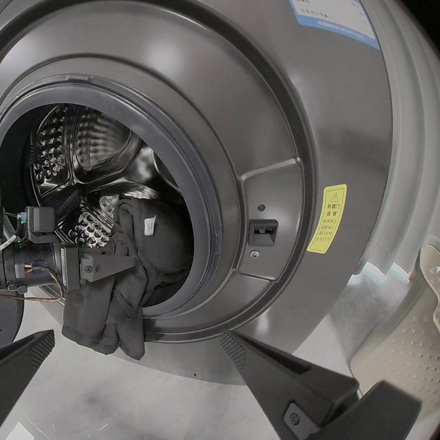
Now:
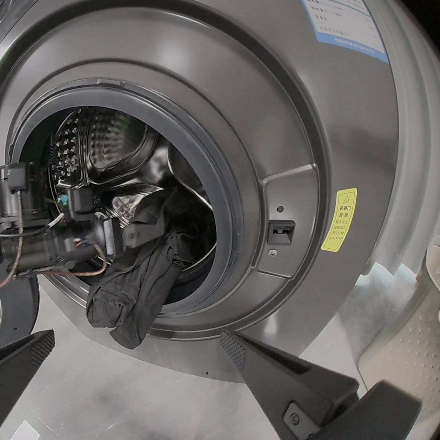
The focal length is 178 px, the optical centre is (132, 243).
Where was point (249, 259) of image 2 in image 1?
[230, 261]
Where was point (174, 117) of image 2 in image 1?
[143, 110]
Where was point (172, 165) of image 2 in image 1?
[157, 164]
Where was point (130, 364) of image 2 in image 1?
[118, 365]
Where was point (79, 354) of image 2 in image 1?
[67, 355]
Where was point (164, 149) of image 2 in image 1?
[150, 148]
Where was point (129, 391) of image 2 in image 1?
[117, 392]
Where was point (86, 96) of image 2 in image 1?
[56, 93]
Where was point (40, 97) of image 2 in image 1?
[16, 95]
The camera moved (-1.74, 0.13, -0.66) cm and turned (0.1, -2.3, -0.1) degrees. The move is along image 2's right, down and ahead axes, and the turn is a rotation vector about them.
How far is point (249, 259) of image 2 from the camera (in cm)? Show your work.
In image 1: (230, 261)
Lens distortion: too large to triangulate
Depth by eye ~ 14.8 cm
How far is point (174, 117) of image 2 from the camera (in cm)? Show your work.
In image 1: (143, 110)
Lens distortion: too large to triangulate
Depth by eye ~ 10.6 cm
